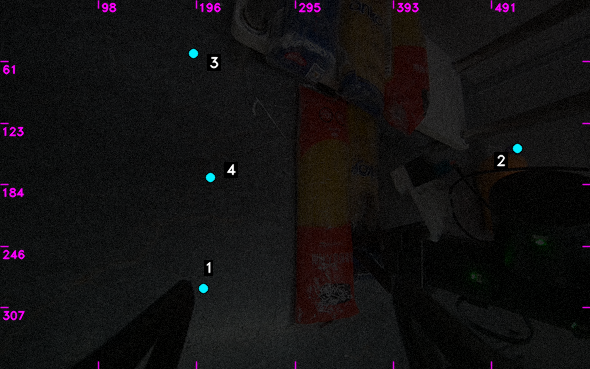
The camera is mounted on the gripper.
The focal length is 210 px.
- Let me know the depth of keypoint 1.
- 8.3 inches.
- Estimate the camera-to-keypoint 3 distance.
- 9.6 inches.
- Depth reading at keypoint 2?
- 20.2 inches.
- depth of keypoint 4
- 9.1 inches.
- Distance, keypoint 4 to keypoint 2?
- 27.9 inches.
